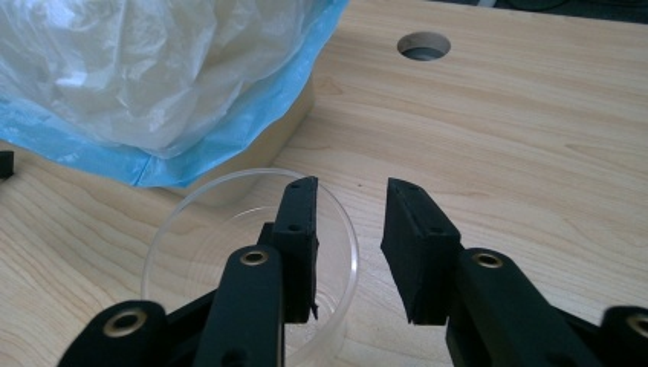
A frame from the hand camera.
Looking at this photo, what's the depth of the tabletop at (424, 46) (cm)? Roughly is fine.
~33cm
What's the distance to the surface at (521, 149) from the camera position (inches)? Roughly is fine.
~9in
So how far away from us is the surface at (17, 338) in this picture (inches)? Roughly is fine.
~8in
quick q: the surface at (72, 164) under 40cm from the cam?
yes
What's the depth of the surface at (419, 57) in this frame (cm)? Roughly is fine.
~32cm
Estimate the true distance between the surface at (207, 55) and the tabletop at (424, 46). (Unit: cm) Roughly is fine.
~25cm
